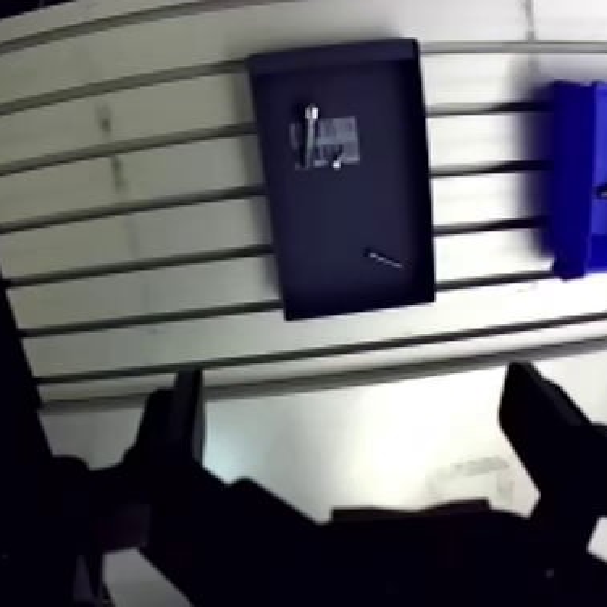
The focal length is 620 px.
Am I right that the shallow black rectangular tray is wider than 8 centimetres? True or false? True
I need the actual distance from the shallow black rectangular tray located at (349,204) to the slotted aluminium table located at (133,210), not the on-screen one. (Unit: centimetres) ~17.4 centimetres
